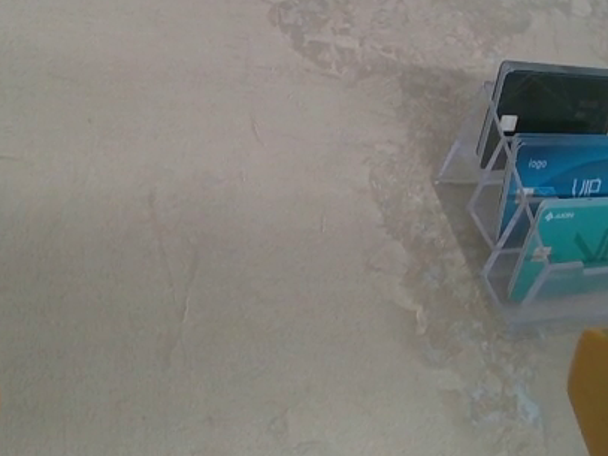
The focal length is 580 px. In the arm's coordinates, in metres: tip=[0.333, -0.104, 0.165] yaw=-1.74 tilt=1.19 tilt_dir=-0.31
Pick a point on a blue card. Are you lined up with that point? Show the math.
Blue card: at (556, 165)
Where the gripper would land if it went straight down: below the image
Offset right in the image ≈ 0.184 m
Offset up in the image ≈ 0.155 m
Image right, in the arm's axes = (cos(yaw), sin(yaw)) = (cos(-1.74), sin(-1.74)) = (-0.168, -0.986)
Image up, in the arm's axes = (-sin(yaw), cos(yaw)) = (0.986, -0.168)
Move = offset right * image right + offset up * image up = 0.184 * (-0.168, -0.986) + 0.155 * (0.986, -0.168) = (0.122, -0.207) m
Target = tip + move = (0.333, -0.104) + (0.122, -0.207) = (0.455, -0.311) m
Length of the move = sqrt(0.122^2 + (-0.207)^2) = 0.240 m
Lined up (within 0.02 m)? 0.240 >= 0.02, so no
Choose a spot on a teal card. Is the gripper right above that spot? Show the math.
Teal card: at (586, 236)
Where the gripper would land if it went straight down: below the image
Offset right in the image ≈ 0.206 m
Offset up in the image ≈ 0.125 m
Image right, in the arm's axes = (cos(yaw), sin(yaw)) = (cos(-1.74), sin(-1.74)) = (-0.168, -0.986)
Image up, in the arm's axes = (-sin(yaw), cos(yaw)) = (0.986, -0.168)
Move = offset right * image right + offset up * image up = 0.206 * (-0.168, -0.986) + 0.125 * (0.986, -0.168) = (0.089, -0.224) m
Target = tip + move = (0.333, -0.104) + (0.089, -0.224) = (0.422, -0.328) m
Length of the move = sqrt(0.089^2 + (-0.224)^2) = 0.241 m
Lined up (within 0.02 m)? 0.241 >= 0.02, so no
